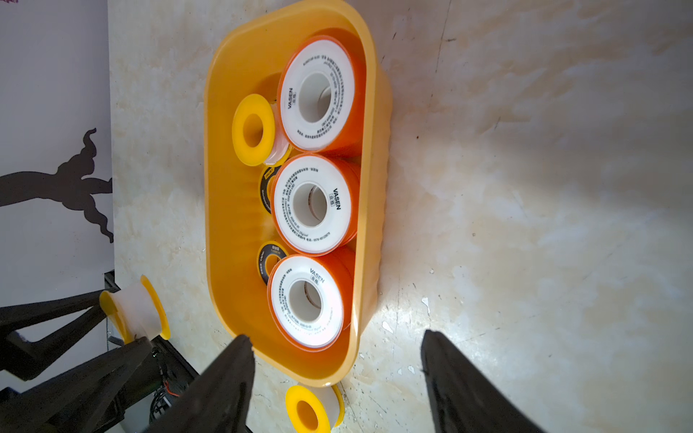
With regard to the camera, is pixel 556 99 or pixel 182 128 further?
pixel 182 128

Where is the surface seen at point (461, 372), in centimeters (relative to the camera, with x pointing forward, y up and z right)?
(7.1, -4.5, 3.6)

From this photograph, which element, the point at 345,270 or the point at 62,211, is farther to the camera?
the point at 62,211

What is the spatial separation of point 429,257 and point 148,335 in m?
0.23

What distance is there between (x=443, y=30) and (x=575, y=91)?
89 millimetres

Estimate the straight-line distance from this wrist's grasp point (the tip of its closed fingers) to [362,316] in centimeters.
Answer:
6.6

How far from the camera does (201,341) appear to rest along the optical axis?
15.15 inches

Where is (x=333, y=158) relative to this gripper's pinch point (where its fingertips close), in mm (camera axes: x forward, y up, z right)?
(84, 86, -4)

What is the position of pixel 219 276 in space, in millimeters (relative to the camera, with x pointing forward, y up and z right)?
(244, -63, -120)

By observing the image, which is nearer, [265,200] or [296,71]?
[296,71]

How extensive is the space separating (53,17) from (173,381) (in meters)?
0.66

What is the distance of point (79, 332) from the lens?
0.21 metres

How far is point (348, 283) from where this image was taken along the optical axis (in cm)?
18.4

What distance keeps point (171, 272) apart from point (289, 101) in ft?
1.26

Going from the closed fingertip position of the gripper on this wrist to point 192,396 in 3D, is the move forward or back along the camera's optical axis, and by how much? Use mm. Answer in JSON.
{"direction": "back", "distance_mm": 29}

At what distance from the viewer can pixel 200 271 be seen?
371mm

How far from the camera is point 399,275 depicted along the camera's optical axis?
0.20 m

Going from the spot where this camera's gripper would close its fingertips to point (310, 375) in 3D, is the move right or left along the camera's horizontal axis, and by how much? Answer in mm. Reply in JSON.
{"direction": "left", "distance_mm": 21}

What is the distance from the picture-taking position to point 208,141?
0.726 feet

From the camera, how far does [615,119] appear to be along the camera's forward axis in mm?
132

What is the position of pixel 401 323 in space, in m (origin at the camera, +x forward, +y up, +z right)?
(0.207, -0.091, 0.053)

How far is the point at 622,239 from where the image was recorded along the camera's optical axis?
13.5cm

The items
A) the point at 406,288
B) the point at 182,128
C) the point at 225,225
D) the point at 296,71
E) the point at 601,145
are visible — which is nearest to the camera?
the point at 601,145

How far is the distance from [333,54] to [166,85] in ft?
1.15

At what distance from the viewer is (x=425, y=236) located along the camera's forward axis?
190mm

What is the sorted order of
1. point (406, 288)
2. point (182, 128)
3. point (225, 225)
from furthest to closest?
1. point (182, 128)
2. point (225, 225)
3. point (406, 288)
